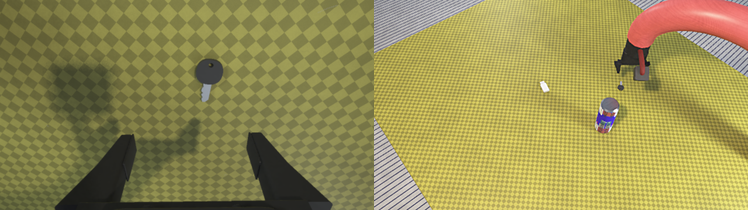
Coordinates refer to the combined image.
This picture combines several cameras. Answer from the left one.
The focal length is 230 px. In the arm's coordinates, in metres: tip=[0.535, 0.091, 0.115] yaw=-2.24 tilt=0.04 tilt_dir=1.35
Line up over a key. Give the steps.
Key: at (208, 75)
Spot straight below the gripper: (193, 82)
Error right in the picture ≈ 0.012 m
Error up in the picture ≈ 0.009 m
Picture right, in the arm's axes = (cos(yaw), sin(yaw)) = (cos(-2.24), sin(-2.24)) = (-0.620, -0.784)
Picture up, in the arm's axes = (-sin(yaw), cos(yaw)) = (0.784, -0.620)
Move = error right × picture right + error up × picture up = 0.012 × (-0.620, -0.784) + 0.009 × (0.784, -0.620) = (0.000, -0.015) m
New position = tip + move = (0.535, 0.091) + (0.000, -0.015) = (0.535, 0.076) m
Length of the move = √(0.000² + (-0.015)²) = 0.015 m
Already lined up (within 0.02 m)? 0.015 < 0.02, so yes
